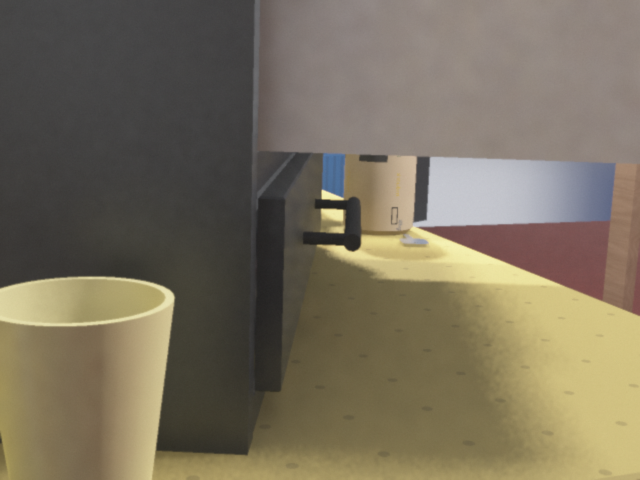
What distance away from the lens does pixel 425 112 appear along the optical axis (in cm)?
35.9

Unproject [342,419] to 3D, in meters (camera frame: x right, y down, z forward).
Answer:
(0.011, 0.086, 0.403)

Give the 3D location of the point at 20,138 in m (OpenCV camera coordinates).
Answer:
(-0.121, -0.041, 0.340)

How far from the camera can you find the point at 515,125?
35.9cm

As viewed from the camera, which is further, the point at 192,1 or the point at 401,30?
the point at 401,30

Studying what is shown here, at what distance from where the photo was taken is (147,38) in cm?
33.1

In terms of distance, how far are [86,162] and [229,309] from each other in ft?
0.273

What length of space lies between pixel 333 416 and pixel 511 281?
1.086 ft

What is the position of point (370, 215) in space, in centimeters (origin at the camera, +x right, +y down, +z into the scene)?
(5.2, -2.5, 87.5)

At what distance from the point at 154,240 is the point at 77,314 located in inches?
1.74

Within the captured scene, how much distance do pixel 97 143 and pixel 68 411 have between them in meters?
0.116

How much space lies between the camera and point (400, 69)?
0.357m

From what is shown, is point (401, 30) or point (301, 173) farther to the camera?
point (301, 173)

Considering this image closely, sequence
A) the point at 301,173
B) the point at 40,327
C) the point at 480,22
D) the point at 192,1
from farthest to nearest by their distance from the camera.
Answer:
1. the point at 301,173
2. the point at 480,22
3. the point at 192,1
4. the point at 40,327

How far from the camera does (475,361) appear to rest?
493mm

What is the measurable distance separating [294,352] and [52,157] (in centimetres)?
20.9

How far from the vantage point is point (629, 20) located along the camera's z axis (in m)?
0.349

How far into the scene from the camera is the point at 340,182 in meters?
2.946

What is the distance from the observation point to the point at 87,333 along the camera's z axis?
265mm

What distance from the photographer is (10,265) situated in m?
0.351

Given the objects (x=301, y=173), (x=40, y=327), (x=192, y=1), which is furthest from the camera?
(x=301, y=173)

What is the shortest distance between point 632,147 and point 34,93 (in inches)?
9.78

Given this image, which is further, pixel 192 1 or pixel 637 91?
pixel 637 91
